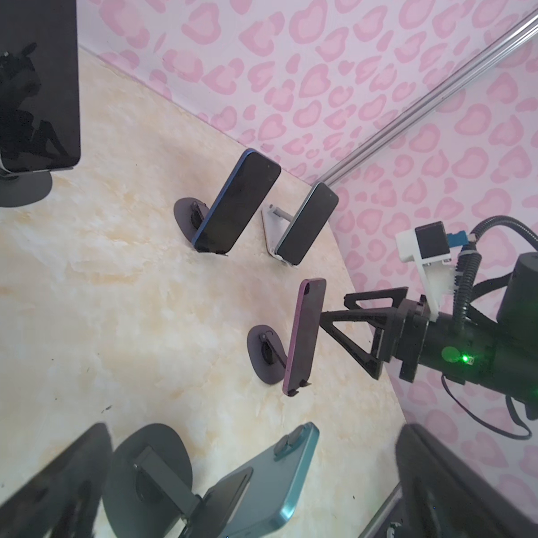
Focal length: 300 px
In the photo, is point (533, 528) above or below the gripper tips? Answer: In the photo, point (533, 528) is below the gripper tips.
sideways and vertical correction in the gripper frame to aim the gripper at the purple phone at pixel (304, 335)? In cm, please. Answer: In the tool frame, pointing the fingers straight at the purple phone at pixel (304, 335) calls for a shift of 7.1 centimeters right and 16.3 centimeters down.
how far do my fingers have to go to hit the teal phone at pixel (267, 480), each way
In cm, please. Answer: Estimate: 1.1 centimeters right, 12.2 centimeters down and 6.0 centimeters forward.
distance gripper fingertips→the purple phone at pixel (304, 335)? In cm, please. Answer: About 31.1 centimeters from the purple phone at pixel (304, 335).
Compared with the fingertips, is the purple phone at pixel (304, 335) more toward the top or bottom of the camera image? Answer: The purple phone at pixel (304, 335) is nearer the top of the camera image than the fingertips.
